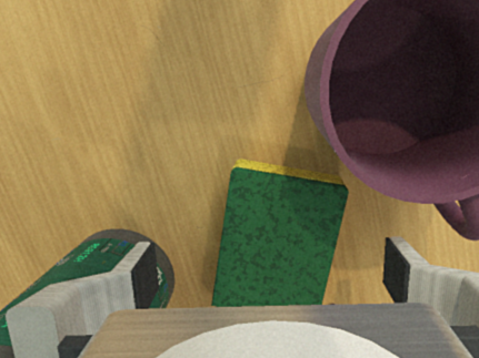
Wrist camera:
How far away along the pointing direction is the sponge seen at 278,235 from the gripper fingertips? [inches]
1.6 in
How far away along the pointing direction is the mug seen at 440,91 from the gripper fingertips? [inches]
2.4 in
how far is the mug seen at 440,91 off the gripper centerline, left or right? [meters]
0.094 m to the right
